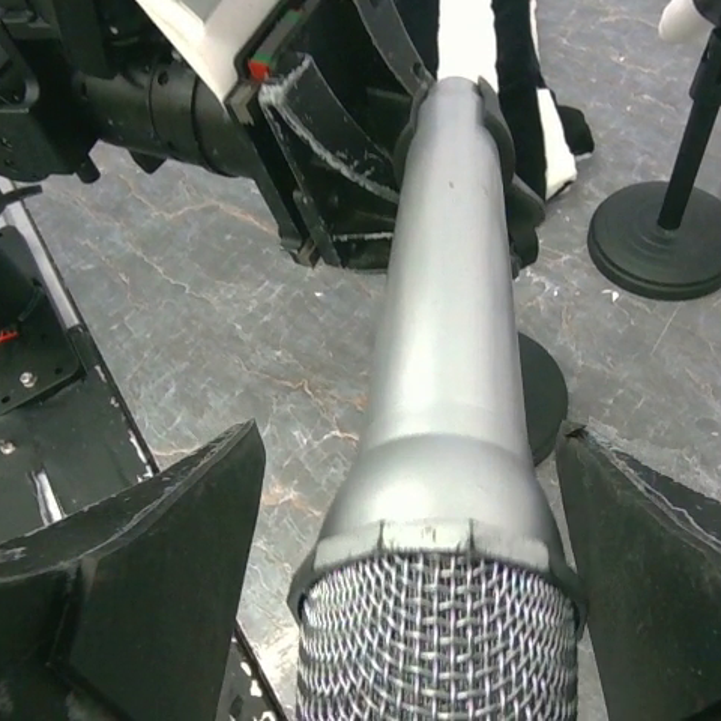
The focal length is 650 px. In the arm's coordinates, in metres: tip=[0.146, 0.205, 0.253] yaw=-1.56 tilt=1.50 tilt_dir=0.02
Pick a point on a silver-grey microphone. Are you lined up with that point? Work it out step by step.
Silver-grey microphone: pixel (434, 589)
Where the gripper would land if lowered straight down: (409, 435)
Offset right in the picture ~ 0.009 m
Offset up in the picture ~ -0.046 m
Picture right, in the arm's axes = (cos(yaw), sin(yaw)) = (cos(-1.56), sin(-1.56)) = (0.011, -1.000)
Picture up, in the arm's axes = (-sin(yaw), cos(yaw)) = (1.000, 0.011)
Move = offset right * picture right + offset up * picture up = 0.009 * (0.011, -1.000) + (-0.046) * (1.000, 0.011) = (-0.046, -0.010) m
Target = tip + move = (0.146, 0.205) + (-0.046, -0.010) = (0.100, 0.195) m
Length of the move = sqrt((-0.046)**2 + (-0.010)**2) = 0.047 m
Lined up (within 0.02 m)? 0.047 >= 0.02, so no
